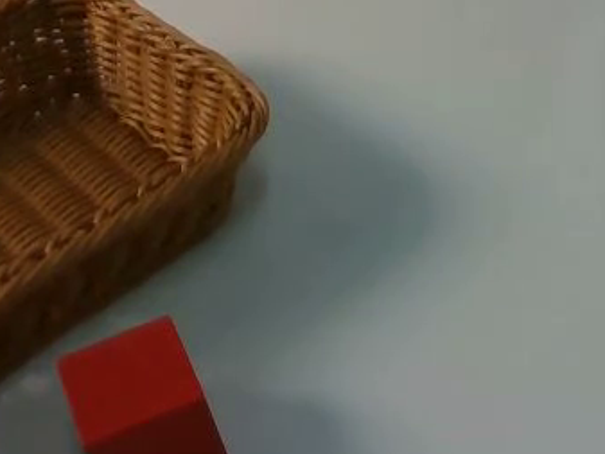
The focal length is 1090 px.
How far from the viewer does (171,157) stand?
59.8 cm

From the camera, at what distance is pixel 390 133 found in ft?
1.970

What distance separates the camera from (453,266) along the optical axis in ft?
1.719

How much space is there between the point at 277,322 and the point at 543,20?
0.876 ft

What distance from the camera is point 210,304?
1.739 feet

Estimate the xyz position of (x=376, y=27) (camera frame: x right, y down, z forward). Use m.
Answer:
(0.045, -0.120, 0.673)

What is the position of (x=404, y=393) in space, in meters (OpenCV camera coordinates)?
(0.045, 0.073, 0.474)

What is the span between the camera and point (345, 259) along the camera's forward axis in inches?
21.17

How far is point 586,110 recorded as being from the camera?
59.0 cm

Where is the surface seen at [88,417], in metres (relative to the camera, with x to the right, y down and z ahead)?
(-0.080, 0.072, 0.420)

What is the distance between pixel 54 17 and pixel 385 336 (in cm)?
26.8

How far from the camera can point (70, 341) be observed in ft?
1.724

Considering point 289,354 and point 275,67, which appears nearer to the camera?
point 289,354

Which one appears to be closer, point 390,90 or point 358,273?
point 358,273

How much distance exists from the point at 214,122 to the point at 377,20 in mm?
170

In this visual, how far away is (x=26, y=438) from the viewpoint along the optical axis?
490 mm

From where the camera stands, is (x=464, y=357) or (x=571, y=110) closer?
(x=464, y=357)

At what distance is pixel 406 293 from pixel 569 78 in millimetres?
181

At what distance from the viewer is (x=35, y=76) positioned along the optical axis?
0.632m
